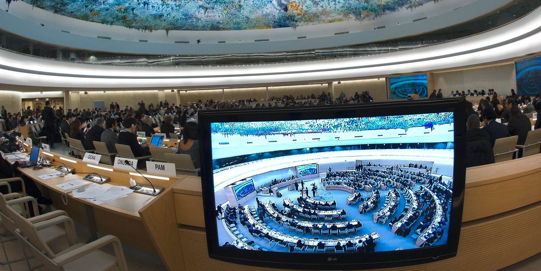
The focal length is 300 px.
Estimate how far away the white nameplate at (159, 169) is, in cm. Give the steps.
Edge pixels: (146, 167), (175, 170)
Actual size across the view ≈ 24.7 cm
Size in the image = sqrt((175 - 146)^2 + (170 - 167)^2) = 29 px
Depth = focal length * actual size / size in the image = 300 * 24.7 / 29 = 255.5 cm
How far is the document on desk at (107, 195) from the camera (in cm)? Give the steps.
Edge pixels: (88, 200), (129, 188)
Actual size across the view ≈ 37.4 cm
Size in the image = sqrt((129 - 88)^2 + (200 - 188)^2) = 43 px
Depth = focal length * actual size / size in the image = 300 * 37.4 / 43 = 260.9 cm
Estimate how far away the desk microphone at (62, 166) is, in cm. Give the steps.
Edge pixels: (52, 161), (75, 171)
Actual size across the view ≈ 30.5 cm
Size in the image = sqrt((75 - 52)^2 + (171 - 161)^2) = 25 px
Depth = focal length * actual size / size in the image = 300 * 30.5 / 25 = 366.0 cm
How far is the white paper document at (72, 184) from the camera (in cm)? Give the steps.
Edge pixels: (55, 185), (89, 182)
Actual size across the view ≈ 35.4 cm
Size in the image = sqrt((89 - 55)^2 + (185 - 182)^2) = 34 px
Depth = focal length * actual size / size in the image = 300 * 35.4 / 34 = 312.4 cm
